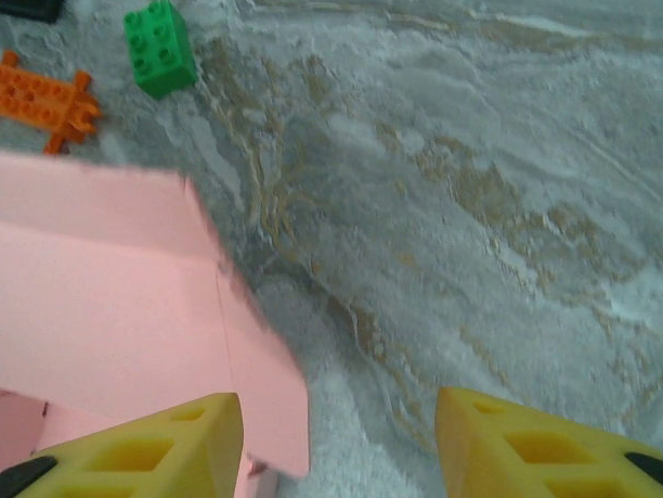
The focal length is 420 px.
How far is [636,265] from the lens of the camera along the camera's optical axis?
201 mm

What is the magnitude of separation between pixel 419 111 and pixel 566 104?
75 mm

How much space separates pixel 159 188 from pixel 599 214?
0.20 metres

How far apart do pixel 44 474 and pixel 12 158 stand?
0.289ft

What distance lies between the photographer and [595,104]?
0.22 m

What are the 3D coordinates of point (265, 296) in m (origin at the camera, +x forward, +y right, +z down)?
(0.236, -0.036, 0.026)

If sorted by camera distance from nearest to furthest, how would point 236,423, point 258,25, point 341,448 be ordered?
point 236,423 → point 341,448 → point 258,25

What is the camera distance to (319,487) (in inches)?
8.46

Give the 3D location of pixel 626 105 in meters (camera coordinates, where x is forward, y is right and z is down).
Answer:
(0.213, 0.150, -0.073)

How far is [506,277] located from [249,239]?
14.0 cm

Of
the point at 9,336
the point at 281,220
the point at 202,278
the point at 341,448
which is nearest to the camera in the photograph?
the point at 202,278

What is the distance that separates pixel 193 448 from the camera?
0.220 feet

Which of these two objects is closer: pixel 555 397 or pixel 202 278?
pixel 202 278

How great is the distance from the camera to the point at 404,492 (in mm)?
206

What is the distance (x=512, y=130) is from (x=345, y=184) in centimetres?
9.3

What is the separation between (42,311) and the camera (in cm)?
16.6

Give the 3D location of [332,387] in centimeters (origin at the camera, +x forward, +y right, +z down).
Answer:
(22.1, 0.0, 7.3)

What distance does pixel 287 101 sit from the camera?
0.823ft

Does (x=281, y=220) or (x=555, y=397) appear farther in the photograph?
(x=281, y=220)

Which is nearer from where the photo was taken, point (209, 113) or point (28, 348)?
point (28, 348)

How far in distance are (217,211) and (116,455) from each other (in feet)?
0.63

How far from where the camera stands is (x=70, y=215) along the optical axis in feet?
0.41

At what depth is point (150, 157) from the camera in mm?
264
